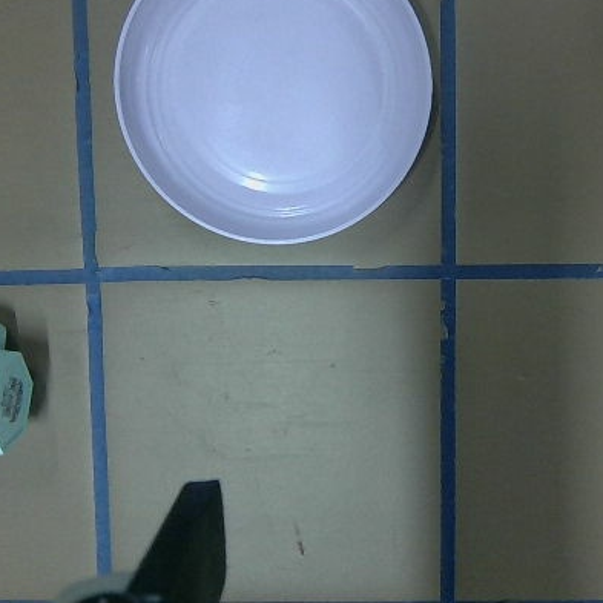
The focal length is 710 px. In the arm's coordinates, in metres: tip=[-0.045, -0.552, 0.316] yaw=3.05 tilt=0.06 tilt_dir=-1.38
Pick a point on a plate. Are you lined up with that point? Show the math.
Plate: at (273, 69)
Spot straight below the gripper: (412, 295)
Gap right in the image ≈ -0.087 m
Gap up in the image ≈ 0.153 m
Image right, in the arm's axes = (cos(yaw), sin(yaw)) = (cos(3.05), sin(3.05)) = (-0.996, 0.091)
Image up, in the arm's axes = (-sin(yaw), cos(yaw)) = (-0.091, -0.996)
Move = gap right * image right + gap up * image up = -0.087 * (-0.996, 0.091) + 0.153 * (-0.091, -0.996) = (0.073, -0.160) m
Target = tip + move = (-0.045, -0.552) + (0.073, -0.160) = (0.028, -0.712) m
Distance to move = sqrt(0.073^2 + (-0.160)^2) = 0.176 m
Lined up (within 0.02 m)? 0.176 >= 0.02, so no
